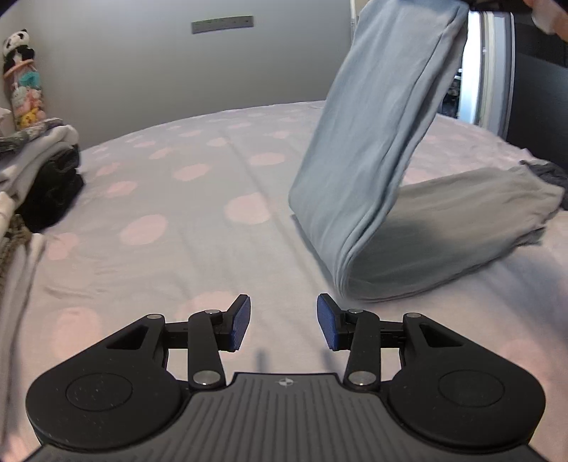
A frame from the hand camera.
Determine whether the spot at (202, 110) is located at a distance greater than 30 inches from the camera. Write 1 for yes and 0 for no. 1
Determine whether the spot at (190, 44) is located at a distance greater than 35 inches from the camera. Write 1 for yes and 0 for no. 1
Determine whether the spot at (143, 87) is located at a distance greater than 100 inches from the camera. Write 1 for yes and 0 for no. 0
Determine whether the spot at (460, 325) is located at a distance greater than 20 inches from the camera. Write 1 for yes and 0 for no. 0
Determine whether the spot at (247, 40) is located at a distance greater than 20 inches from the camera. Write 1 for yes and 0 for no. 1
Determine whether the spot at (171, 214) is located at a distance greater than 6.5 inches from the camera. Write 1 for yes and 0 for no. 1
